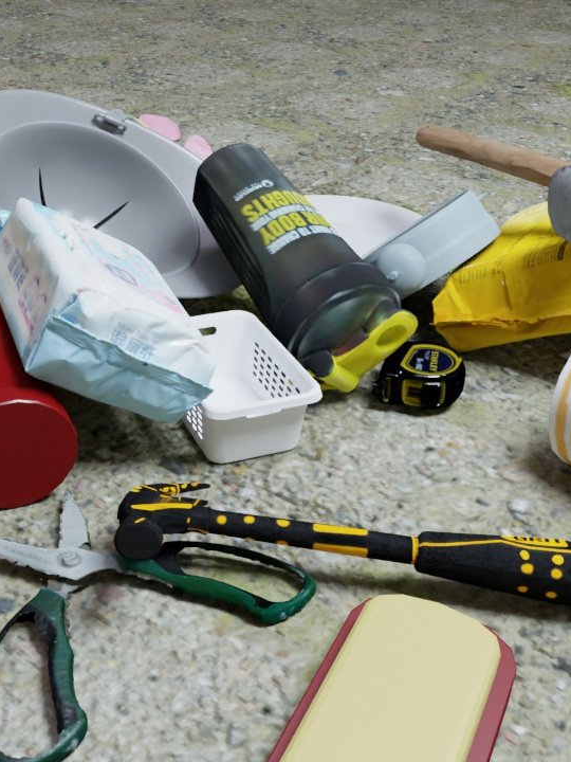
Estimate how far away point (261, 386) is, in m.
0.635
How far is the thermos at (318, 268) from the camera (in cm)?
73.3
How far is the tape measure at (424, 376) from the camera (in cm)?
69.8
